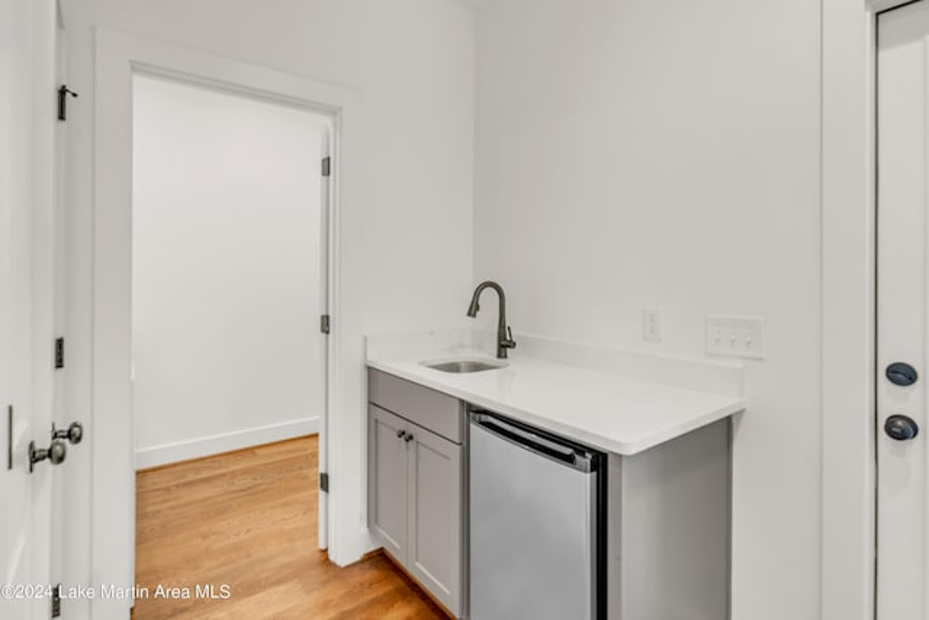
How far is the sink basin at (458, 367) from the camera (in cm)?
224.0
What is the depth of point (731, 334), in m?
1.490
